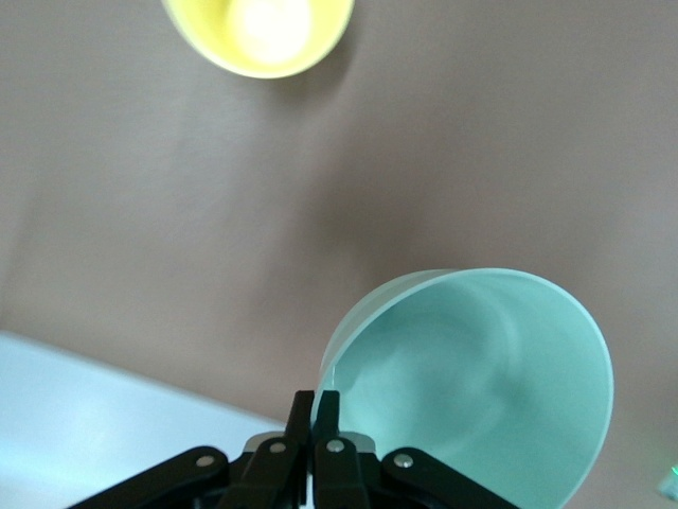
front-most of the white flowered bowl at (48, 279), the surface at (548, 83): white flowered bowl not visible
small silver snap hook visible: NO
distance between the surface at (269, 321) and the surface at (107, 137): 16 centimetres
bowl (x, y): (477, 393)
